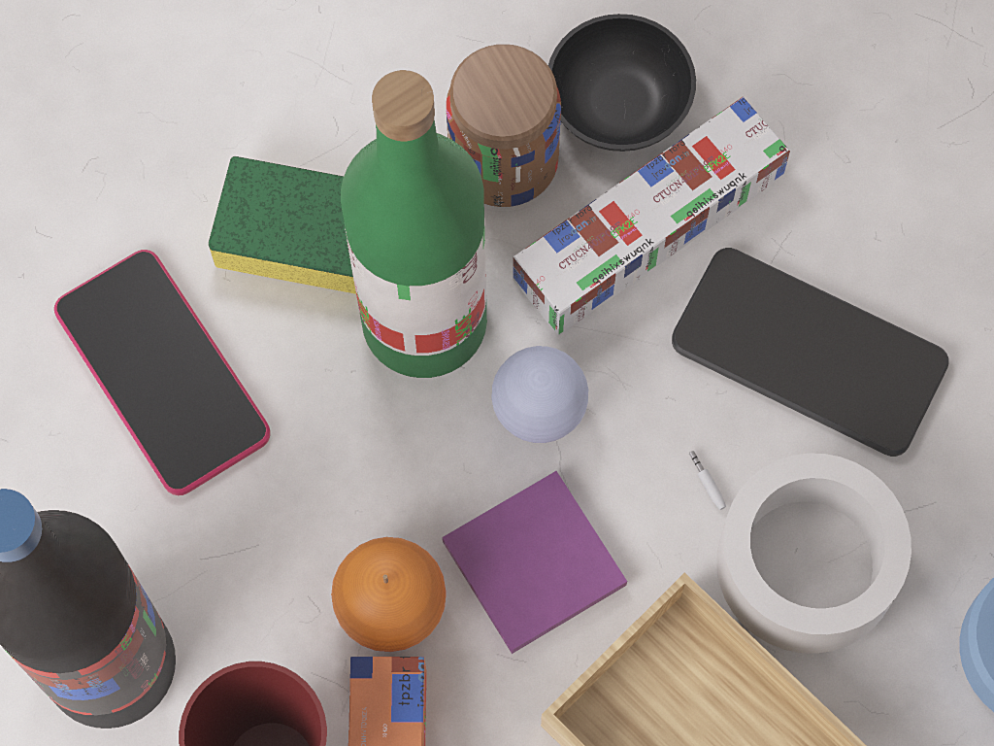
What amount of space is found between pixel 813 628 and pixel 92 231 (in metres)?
0.50

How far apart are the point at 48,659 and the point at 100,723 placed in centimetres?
16.8

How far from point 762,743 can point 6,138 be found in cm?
59.2

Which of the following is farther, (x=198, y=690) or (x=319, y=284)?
(x=319, y=284)

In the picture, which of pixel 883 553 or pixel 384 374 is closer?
pixel 883 553

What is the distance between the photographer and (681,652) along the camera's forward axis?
1.33 m

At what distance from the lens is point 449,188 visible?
1.20 meters

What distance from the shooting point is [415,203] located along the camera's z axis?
3.897ft

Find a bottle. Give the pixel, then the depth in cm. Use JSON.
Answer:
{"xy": [79, 617], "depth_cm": 113.5}

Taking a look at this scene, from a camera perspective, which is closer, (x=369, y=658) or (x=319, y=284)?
(x=369, y=658)

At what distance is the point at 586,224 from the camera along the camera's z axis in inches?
54.45

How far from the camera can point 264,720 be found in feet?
4.32

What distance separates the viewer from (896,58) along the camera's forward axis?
1462 millimetres

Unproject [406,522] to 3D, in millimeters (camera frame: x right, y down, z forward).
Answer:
(-53, 87, 1364)

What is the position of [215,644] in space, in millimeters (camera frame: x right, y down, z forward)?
(-162, 156, 1340)

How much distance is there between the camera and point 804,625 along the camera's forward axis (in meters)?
1.29

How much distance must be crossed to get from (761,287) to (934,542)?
0.604 ft

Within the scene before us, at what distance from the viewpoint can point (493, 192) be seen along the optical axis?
55.30 inches
